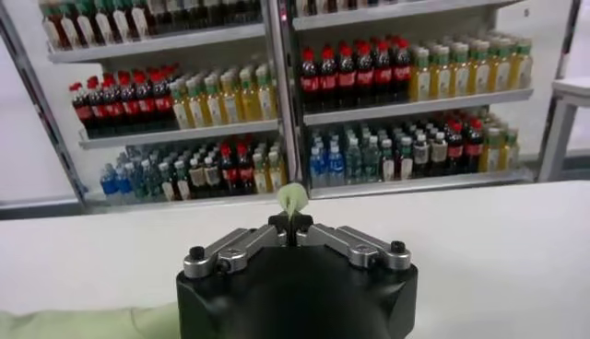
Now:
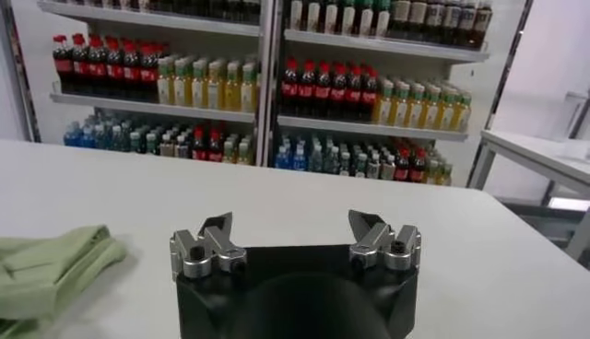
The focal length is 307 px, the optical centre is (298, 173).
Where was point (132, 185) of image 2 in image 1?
[132, 263]
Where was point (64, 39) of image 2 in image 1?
[80, 85]
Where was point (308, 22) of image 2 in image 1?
[317, 4]
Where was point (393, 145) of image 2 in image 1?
[439, 118]
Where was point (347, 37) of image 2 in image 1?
[364, 9]
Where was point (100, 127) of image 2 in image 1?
[130, 165]
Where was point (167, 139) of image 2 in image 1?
[195, 164]
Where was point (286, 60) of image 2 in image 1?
[301, 52]
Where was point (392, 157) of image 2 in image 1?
[441, 135]
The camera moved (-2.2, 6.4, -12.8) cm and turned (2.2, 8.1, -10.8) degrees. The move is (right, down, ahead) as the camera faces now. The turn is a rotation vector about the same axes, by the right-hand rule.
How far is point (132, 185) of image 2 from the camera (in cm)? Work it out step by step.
Match in image 1: (132, 263)
Lens distortion: small
With the camera's turn undone = (132, 263) rotated by (-2.2, -8.1, 10.8) degrees = (51, 245)
Disparity in x = 51 − 132 = -81 px
Pixels from centre = 51 − 298 = -247 px
Depth = (focal length × move right − pixels from centre × move ahead) / disparity = (307 × (-2.2) − (-247) × (-12.8)) / (-81) = (-675.4 − 3161.6) / (-81) = -3837 / (-81) = 47.4 cm
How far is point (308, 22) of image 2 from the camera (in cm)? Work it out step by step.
Match in image 1: (317, 4)
Lens distortion: small
With the camera's turn undone = (317, 4) rotated by (-2.2, -8.1, 10.8) degrees = (303, 22)
Disparity in x = 303 − 308 = -5 px, too small to triangulate
Estimated depth ≈ 128.8 cm
